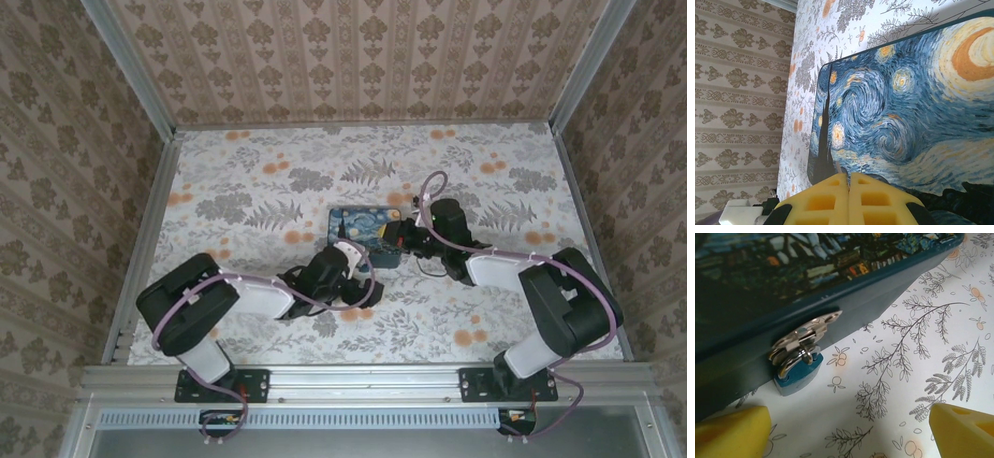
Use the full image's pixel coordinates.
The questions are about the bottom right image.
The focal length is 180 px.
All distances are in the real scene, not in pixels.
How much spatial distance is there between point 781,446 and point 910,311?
135mm

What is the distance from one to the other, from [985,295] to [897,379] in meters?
0.16

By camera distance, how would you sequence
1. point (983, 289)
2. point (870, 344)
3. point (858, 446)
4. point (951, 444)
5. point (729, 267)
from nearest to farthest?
1. point (729, 267)
2. point (951, 444)
3. point (858, 446)
4. point (870, 344)
5. point (983, 289)

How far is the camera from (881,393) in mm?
122

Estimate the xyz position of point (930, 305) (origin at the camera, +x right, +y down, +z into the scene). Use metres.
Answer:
(0.078, -0.037, 0.166)

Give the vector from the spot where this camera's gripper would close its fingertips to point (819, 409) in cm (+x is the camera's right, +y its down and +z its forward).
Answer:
(-1.7, 0.3, 1.2)

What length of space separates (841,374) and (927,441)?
0.07 m

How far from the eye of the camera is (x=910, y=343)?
14.4 cm

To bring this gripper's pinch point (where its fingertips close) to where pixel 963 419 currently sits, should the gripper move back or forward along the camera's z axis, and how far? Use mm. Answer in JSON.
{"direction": "back", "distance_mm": 22}

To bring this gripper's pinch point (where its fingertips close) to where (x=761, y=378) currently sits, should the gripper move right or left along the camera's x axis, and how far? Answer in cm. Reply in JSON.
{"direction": "left", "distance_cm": 4.2}

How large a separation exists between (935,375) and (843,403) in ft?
0.26

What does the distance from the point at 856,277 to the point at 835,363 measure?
2.97 inches

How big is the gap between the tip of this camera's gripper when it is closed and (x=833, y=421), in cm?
1.8

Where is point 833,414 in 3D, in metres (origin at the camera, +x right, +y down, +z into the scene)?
(-0.008, 0.041, 0.107)

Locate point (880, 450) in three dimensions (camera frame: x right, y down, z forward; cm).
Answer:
(2.1, 6.3, 10.9)

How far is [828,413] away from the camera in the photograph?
0.11 m

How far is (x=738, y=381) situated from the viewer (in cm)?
6.8

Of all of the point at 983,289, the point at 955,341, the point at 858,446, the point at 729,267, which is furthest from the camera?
the point at 983,289

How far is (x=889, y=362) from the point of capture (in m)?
0.13

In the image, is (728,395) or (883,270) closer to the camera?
(883,270)

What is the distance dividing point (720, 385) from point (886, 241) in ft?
0.24

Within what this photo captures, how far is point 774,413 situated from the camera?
9.8 centimetres

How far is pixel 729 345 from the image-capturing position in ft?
0.12

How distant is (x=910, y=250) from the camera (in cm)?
6.1

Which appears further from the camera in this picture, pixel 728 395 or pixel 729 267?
pixel 728 395

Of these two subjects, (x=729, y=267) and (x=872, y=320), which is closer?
(x=729, y=267)

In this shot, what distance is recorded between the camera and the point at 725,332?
3.6 cm
